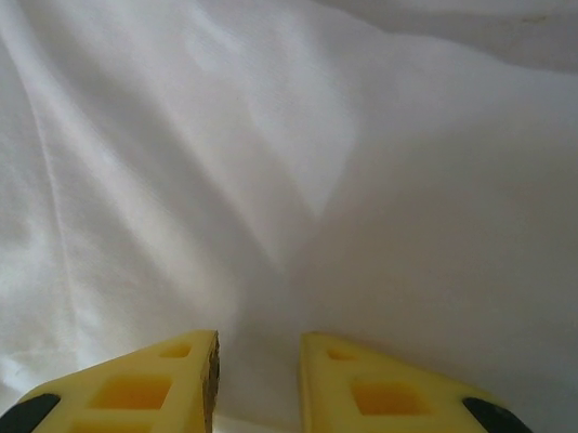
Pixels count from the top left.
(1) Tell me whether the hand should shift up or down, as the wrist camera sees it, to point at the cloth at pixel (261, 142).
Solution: Up, in the camera frame.
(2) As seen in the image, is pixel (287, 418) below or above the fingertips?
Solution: In the image, pixel (287, 418) is below the fingertips.
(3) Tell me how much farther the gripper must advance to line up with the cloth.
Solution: The cloth is 1.8 cm ahead.
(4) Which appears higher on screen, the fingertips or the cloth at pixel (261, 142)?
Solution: The cloth at pixel (261, 142) is higher in the 2D image.
